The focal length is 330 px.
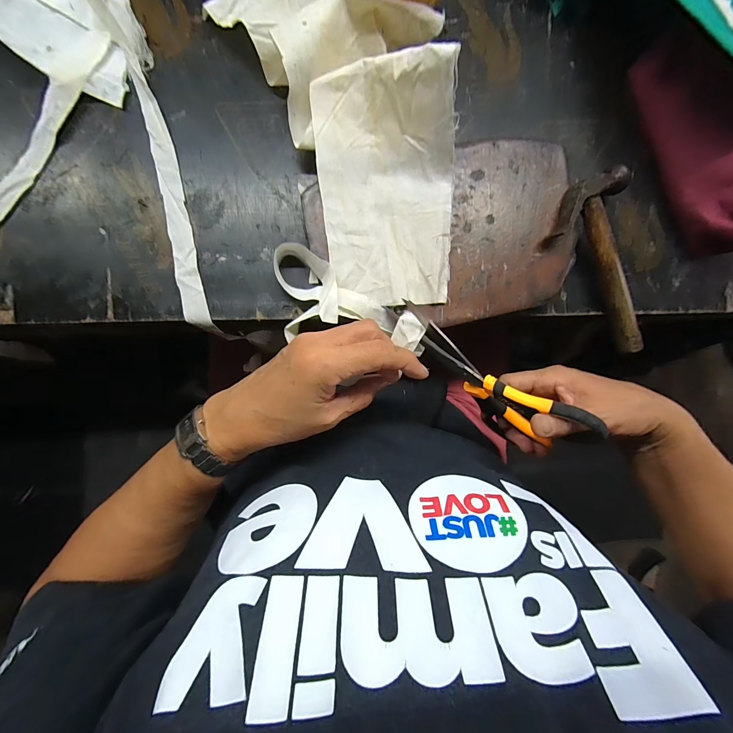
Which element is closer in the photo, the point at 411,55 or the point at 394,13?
the point at 411,55

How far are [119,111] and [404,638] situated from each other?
46.2 cm

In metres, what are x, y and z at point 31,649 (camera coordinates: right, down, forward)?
(-0.199, 0.168, 0.195)

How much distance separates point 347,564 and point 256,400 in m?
0.114

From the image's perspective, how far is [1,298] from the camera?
11.52 inches

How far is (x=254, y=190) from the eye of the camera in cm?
31.9

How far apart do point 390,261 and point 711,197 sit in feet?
1.117

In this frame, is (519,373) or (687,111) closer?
(519,373)

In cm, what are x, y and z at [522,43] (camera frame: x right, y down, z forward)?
(16.7, -34.6, 35.3)

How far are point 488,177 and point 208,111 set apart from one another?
0.913ft

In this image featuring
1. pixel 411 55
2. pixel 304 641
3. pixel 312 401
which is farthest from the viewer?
pixel 411 55

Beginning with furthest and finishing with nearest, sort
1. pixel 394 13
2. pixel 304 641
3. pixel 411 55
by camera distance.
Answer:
1. pixel 394 13
2. pixel 411 55
3. pixel 304 641

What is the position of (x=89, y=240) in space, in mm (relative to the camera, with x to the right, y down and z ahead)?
(-255, -116, 302)

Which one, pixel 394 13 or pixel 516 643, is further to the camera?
pixel 394 13

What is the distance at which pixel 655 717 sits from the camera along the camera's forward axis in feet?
0.429

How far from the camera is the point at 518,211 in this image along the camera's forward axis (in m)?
0.334

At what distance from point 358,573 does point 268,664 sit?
0.054 meters

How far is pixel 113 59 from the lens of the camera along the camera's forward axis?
296mm

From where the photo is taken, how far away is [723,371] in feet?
3.932

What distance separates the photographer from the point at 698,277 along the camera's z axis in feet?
1.227

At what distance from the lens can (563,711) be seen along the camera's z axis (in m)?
0.134

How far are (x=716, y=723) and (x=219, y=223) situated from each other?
0.434m

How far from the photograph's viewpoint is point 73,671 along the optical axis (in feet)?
0.581
